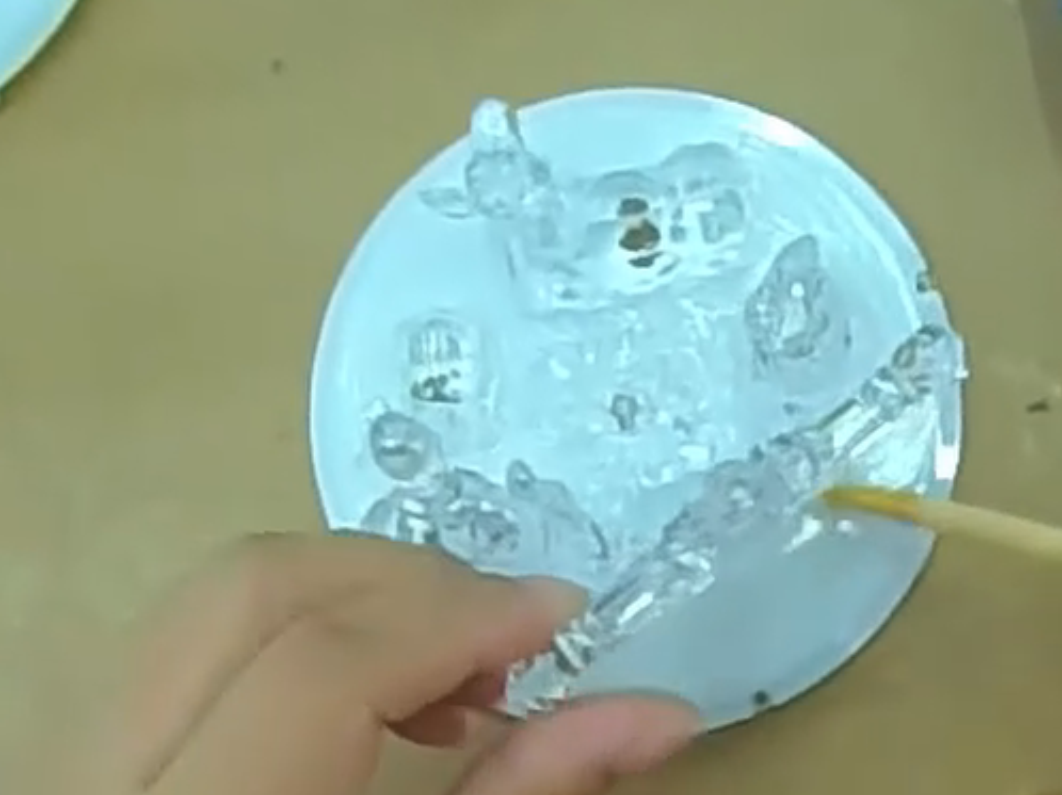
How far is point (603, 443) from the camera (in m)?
0.297
